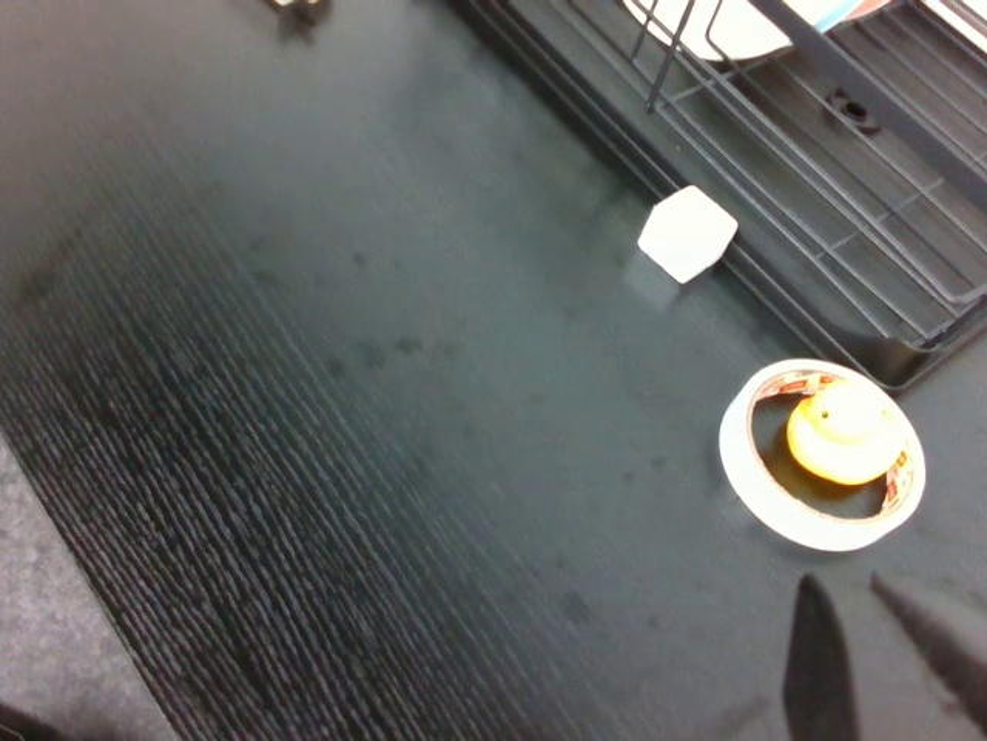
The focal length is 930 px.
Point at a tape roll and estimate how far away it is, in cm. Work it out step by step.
Location: (807, 525)
Endpoints: (747, 381), (894, 529)
Size in pixels = √((894 − 747)² + (529 − 381)²) = 209 px
Physical size ≈ 9.2 cm
Distance from the camera = focal length × physical size / size in pixels = 930 × 9.2 / 209 = 40.9 cm
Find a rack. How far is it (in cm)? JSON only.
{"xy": [841, 142], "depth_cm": 56.1}
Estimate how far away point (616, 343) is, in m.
0.467
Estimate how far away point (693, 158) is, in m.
0.519
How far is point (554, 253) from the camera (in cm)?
49.0
